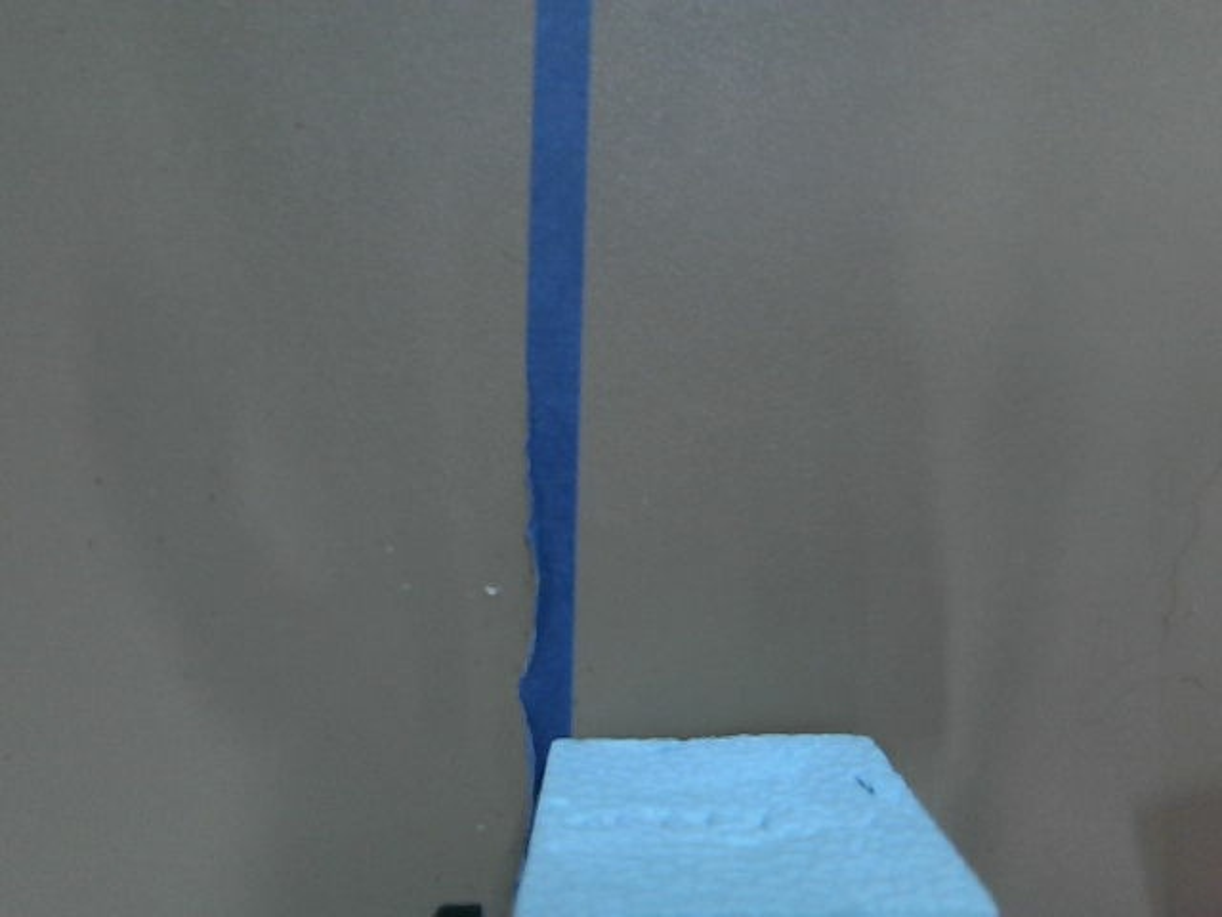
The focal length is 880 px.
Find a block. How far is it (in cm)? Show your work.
Location: (736, 826)
Endpoints: (535, 826), (936, 826)
Span in pixels = 936 - 535 = 401 px
Real span: about 5.9 cm
Distance from the camera = focal length * real span / span in pixels = 880 * 5.9 / 401 = 12.9 cm
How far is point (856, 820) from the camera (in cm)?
13.0
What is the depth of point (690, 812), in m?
0.133
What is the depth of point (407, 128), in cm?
15.6
